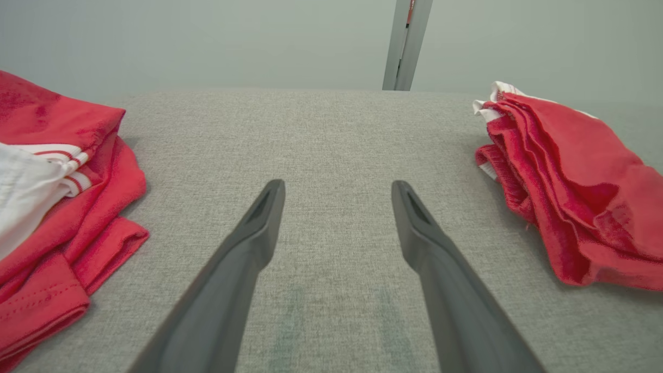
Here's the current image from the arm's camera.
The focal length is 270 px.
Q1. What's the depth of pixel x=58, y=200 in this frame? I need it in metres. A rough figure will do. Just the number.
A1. 0.16

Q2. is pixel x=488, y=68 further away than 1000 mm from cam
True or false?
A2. false

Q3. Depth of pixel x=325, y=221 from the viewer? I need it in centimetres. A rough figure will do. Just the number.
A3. 18

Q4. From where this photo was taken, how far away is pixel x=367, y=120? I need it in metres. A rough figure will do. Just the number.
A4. 0.28

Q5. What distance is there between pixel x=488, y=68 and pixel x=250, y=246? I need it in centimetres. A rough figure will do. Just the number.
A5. 76

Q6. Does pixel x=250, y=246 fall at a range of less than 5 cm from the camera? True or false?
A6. false

